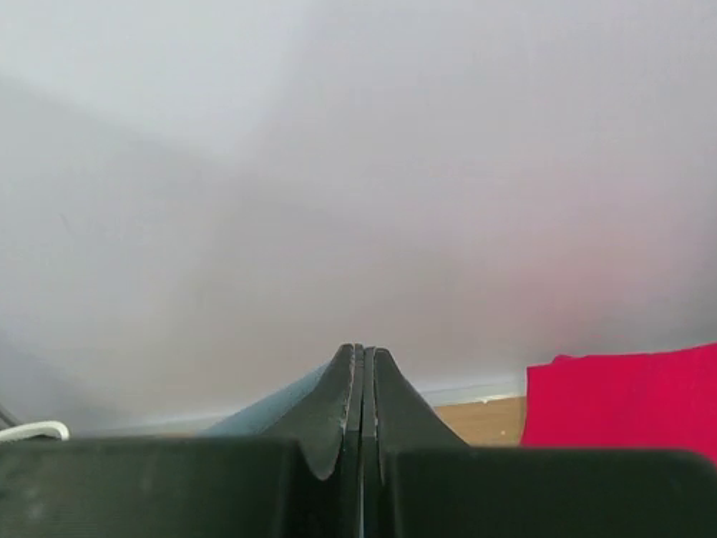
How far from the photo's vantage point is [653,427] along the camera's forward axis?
1.813ft

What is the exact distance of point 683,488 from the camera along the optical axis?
0.032 meters

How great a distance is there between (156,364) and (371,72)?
554mm

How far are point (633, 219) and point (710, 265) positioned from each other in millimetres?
115

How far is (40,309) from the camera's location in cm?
80.1

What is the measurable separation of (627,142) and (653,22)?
110 mm

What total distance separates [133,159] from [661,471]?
0.663 m

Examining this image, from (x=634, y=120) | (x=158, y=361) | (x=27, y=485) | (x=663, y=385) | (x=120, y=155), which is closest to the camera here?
(x=27, y=485)

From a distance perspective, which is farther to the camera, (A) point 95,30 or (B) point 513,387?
(B) point 513,387

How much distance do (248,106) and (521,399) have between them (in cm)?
49.3

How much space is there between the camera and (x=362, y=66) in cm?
52.9

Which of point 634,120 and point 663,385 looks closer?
point 634,120

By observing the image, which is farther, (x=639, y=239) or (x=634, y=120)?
(x=639, y=239)

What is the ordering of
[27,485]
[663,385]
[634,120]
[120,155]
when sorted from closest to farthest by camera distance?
[27,485], [634,120], [663,385], [120,155]

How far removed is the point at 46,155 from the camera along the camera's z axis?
637mm

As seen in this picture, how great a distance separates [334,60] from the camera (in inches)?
20.81

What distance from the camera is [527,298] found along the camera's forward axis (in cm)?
67.6

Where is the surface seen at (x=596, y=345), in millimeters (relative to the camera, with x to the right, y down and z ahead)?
(307, 99, 710)

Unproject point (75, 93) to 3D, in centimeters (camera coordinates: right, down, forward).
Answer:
(-29.0, -17.9, 58.5)

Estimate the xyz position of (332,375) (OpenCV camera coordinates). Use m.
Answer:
(-0.005, 0.022, 0.116)

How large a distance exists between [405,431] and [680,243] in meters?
0.623

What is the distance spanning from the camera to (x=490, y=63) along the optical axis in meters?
0.511

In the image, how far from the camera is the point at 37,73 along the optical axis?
0.577 metres
